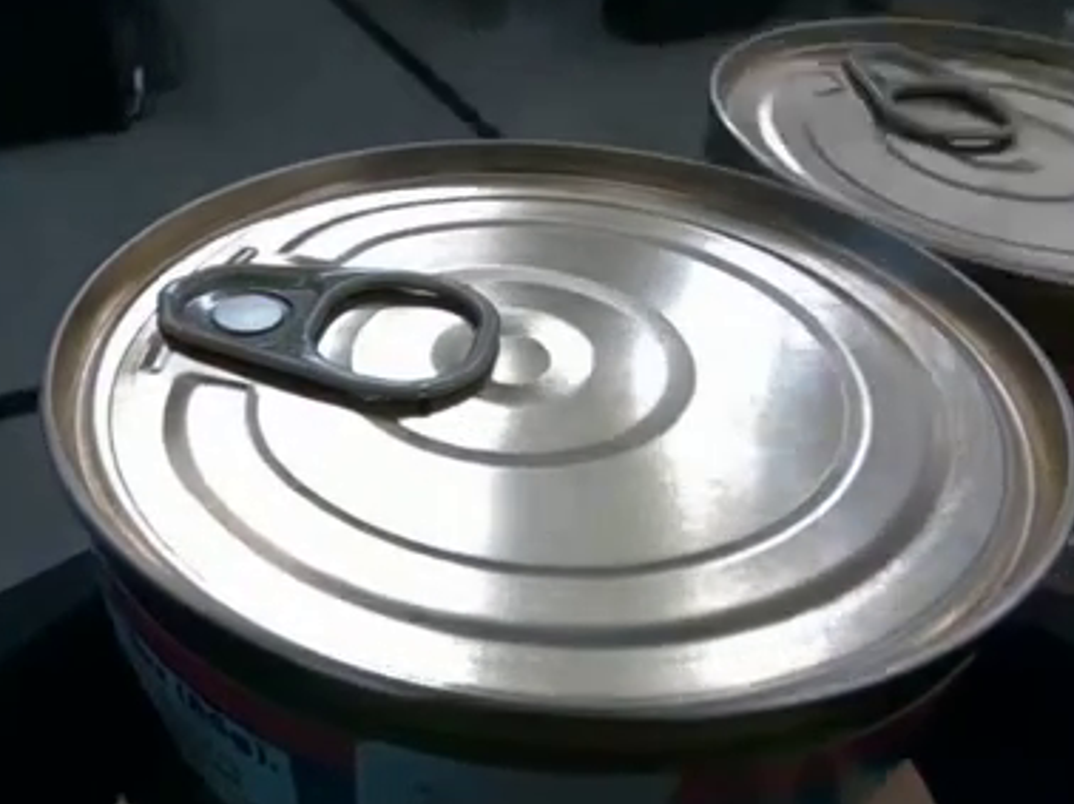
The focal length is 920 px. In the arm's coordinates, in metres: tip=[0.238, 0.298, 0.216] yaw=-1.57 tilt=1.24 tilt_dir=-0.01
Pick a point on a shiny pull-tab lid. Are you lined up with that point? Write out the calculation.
Shiny pull-tab lid: at (561, 436)
Spot straight below the gripper: (524, 575)
Offset right in the picture ≈ 0.001 m
Offset up in the picture ≈ -0.009 m (as if seen from straight overhead; perspective puts the point's pixel above the landing spot)
Picture right, in the arm's axes = (cos(yaw), sin(yaw)) = (cos(-1.57), sin(-1.57)) = (0.001, -1.000)
Picture up, in the arm's axes = (-sin(yaw), cos(yaw)) = (1.000, 0.001)
Move = offset right * picture right + offset up * picture up = 0.001 * (0.001, -1.000) + (-0.009) * (1.000, 0.001) = (-0.009, -0.001) m
Goal = tip + move = (0.238, 0.298) + (-0.009, -0.001) = (0.229, 0.297) m
Distance to move = sqrt((-0.009)^2 + (-0.001)^2) = 0.009 m
Lined up (within 0.02 m)? 0.009 < 0.02, so yes
